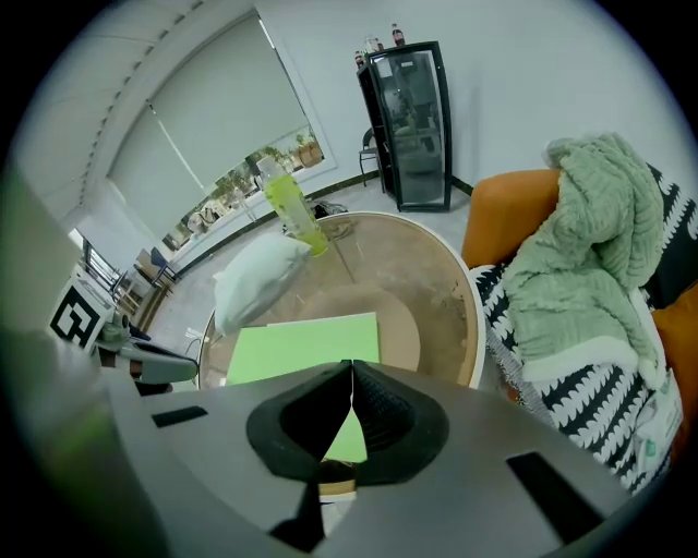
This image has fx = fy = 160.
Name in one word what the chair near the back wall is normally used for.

Sitting

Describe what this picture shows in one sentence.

A fisheye view past a gripper's dark jaws shows a round table holding a light green sheet, a pale pouch-like object and a yellow-green bottle, with a sofa draped in a fuzzy green blanket to the right and a dark glass-door cabinet behind.

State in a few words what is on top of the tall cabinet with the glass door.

Several bottles

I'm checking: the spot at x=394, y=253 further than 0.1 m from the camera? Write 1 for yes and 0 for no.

1

